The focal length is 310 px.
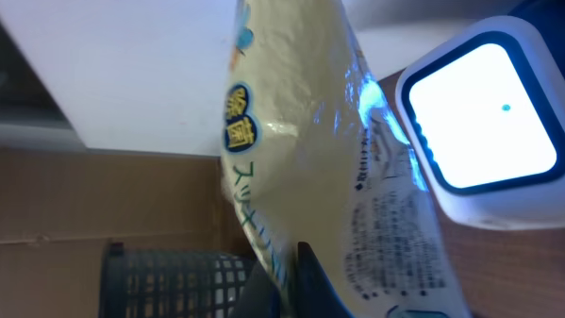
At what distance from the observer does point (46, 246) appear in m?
0.658

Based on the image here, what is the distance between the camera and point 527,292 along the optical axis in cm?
21.4

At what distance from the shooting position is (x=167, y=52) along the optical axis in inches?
12.42

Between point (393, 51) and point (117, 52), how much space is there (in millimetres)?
278

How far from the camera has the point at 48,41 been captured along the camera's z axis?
1.011 feet

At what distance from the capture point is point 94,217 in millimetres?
701

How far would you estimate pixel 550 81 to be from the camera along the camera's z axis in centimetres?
14.6

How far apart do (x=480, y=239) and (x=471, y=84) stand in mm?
135

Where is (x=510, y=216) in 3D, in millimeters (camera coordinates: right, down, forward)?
(130, 33, 174)

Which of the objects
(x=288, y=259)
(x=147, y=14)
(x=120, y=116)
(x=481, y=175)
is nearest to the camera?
(x=288, y=259)

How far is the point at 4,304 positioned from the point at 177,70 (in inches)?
26.10

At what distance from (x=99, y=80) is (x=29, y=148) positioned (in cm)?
47.9

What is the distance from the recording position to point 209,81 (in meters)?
0.380

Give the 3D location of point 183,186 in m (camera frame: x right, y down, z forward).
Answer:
(-0.258, 0.071, 0.794)

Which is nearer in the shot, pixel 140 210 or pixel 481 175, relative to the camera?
pixel 481 175

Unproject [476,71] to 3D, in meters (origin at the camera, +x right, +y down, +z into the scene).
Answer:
(0.110, -0.050, 0.173)

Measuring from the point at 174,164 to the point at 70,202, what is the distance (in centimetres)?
24.3

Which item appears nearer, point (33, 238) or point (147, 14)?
point (147, 14)

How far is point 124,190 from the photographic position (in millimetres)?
731

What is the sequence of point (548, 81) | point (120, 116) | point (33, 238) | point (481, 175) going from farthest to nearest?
point (33, 238)
point (120, 116)
point (481, 175)
point (548, 81)

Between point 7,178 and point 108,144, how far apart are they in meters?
0.216

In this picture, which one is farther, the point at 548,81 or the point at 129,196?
the point at 129,196

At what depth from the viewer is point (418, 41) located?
0.253m
